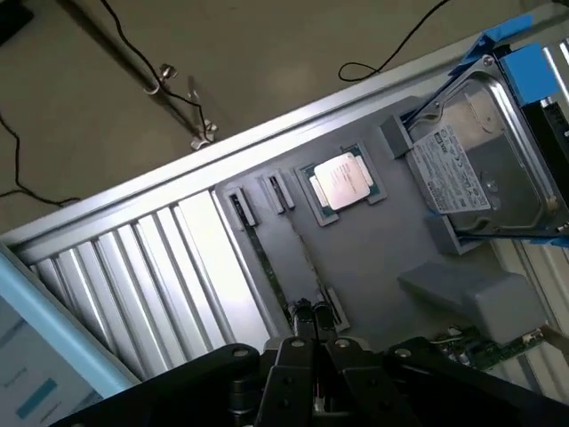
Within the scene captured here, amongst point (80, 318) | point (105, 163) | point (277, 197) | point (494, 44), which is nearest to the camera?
point (494, 44)

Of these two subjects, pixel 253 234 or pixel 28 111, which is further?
pixel 28 111

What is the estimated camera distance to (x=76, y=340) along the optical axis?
275 millimetres

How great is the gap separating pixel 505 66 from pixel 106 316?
0.346 m

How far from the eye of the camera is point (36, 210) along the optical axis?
46.50 inches

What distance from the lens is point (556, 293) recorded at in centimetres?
31.7

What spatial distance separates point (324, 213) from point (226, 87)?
102.3 centimetres

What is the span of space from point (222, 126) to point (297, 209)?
951 millimetres

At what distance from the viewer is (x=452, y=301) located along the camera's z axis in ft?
0.672

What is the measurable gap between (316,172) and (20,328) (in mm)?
271

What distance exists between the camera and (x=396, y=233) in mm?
310

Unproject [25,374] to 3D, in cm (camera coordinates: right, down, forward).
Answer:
(-20.6, 12.6, 27.6)

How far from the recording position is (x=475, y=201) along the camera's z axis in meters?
0.229

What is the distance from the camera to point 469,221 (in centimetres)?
24.9

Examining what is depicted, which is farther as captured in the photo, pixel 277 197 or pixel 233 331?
pixel 233 331

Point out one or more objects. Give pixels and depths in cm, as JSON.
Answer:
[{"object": "thin green ram", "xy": [267, 267], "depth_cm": 30.8}, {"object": "beige floor", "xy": [267, 53], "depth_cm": 120.5}, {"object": "grey parts tray", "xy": [372, 254], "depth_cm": 31.0}, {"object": "square silver processor", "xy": [345, 181], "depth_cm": 30.0}]

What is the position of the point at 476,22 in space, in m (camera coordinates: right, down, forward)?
(0.673, -0.682, 1.211)

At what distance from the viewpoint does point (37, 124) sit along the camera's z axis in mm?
1197
